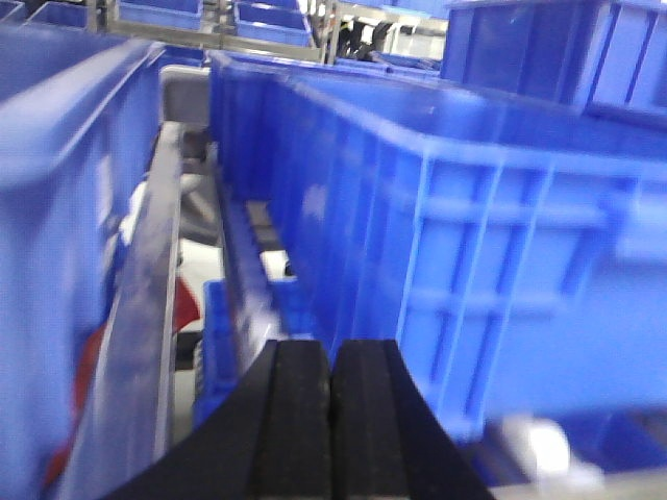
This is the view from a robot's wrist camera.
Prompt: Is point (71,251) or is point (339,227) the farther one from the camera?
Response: point (339,227)

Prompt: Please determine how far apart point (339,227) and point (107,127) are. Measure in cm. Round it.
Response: 17 centimeters

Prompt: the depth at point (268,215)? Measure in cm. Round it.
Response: 61 centimeters

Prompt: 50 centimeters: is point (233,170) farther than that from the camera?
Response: yes

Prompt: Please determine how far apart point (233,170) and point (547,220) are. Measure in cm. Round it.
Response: 47 centimeters

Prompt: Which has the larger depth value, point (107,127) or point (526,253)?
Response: point (107,127)

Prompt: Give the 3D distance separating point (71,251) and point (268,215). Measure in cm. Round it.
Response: 37 centimeters

